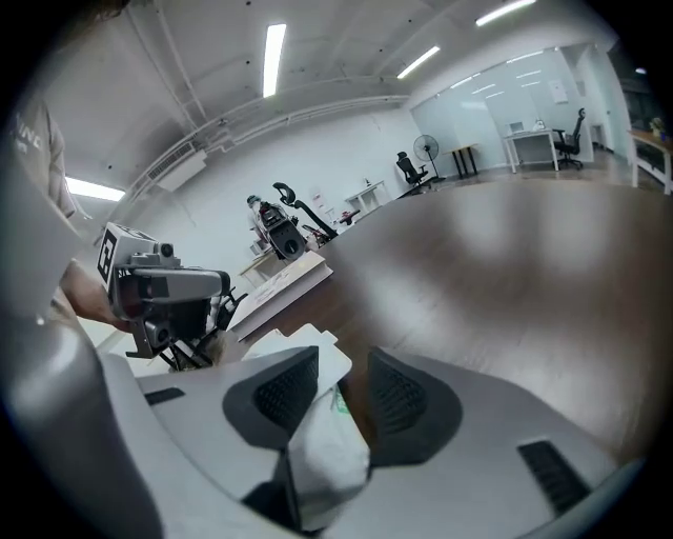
Q: Which one's nearer, pixel (420,333) or pixel (470,355)?
A: Pixel (470,355)
Q: Depth to pixel (403,161), please. Measure in meters.
A: 3.430 meters
Q: Pixel (306,142) is less than 2 meters from camera, true?
A: No
Q: Give me the depth of pixel (399,134). Measure in meters.
A: 3.537 meters
